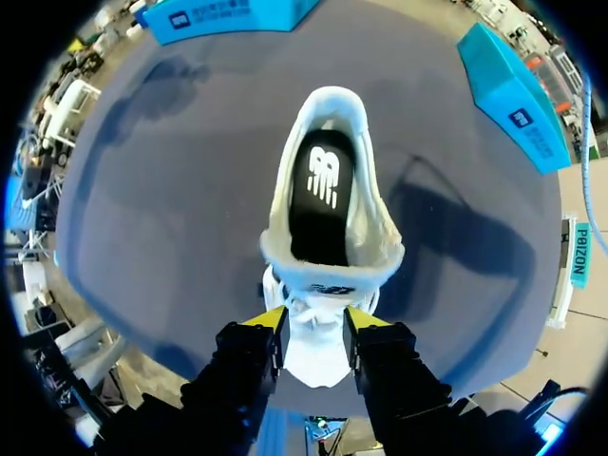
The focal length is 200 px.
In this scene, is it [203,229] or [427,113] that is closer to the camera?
[203,229]

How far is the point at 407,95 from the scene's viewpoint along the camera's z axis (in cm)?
24.4

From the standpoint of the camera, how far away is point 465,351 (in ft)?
0.82

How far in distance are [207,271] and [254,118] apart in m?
0.21

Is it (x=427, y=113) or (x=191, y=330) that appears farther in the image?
(x=427, y=113)

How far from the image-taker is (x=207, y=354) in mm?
214

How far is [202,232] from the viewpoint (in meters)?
0.22

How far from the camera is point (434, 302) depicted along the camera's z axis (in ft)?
0.80

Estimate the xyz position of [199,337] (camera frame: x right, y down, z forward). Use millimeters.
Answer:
(-164, 144, 214)

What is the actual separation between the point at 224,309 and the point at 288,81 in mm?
327

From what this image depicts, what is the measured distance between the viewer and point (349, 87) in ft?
0.78

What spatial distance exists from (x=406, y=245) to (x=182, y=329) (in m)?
0.33

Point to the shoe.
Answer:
(281,204)

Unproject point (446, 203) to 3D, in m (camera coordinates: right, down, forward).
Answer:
(0.189, -0.044, 0.246)

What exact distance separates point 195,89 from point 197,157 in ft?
0.46

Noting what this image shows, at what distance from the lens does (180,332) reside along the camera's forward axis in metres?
0.21

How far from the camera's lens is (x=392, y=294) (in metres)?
0.24
